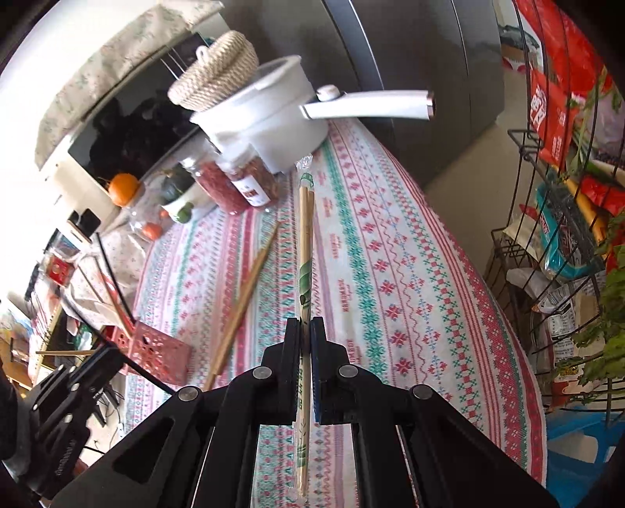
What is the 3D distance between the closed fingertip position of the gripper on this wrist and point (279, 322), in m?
0.154

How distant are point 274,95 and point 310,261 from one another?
30.8 centimetres

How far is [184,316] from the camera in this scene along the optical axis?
35.1 centimetres

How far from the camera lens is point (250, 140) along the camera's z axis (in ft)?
1.129

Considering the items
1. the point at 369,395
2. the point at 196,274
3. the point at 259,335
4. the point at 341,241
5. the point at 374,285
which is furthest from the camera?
the point at 196,274

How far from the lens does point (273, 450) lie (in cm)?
19.4

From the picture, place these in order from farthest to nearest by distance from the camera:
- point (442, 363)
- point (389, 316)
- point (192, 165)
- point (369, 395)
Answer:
1. point (192, 165)
2. point (389, 316)
3. point (442, 363)
4. point (369, 395)

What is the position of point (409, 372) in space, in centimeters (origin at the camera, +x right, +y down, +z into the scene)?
(9.5, 9.9, 18.8)

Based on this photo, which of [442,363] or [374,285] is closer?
[442,363]

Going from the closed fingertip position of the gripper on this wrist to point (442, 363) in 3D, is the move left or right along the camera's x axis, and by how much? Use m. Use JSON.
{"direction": "right", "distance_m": 0.121}

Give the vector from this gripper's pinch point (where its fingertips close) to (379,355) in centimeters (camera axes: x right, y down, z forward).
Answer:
(7.0, 5.1, 8.1)

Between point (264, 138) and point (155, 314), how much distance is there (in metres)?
0.374

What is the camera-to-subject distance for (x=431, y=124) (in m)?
0.480

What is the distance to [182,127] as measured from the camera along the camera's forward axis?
1.612 feet

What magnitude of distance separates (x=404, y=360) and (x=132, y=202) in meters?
0.601

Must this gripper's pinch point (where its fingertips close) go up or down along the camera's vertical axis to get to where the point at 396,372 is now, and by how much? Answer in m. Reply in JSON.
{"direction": "down", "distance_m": 0.063}

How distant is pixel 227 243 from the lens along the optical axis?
0.393m

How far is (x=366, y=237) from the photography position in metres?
0.287

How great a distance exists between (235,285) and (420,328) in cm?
25.2

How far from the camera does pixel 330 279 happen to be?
279 millimetres

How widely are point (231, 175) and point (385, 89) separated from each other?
0.345m

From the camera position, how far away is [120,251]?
569 mm

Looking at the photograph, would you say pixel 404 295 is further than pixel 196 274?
No

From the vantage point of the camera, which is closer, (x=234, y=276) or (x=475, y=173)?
(x=234, y=276)

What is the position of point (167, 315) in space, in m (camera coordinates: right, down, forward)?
(-0.247, 0.091, 0.372)

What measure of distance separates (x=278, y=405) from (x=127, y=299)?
880mm

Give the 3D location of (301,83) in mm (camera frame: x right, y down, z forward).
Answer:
(-7, -303, 318)
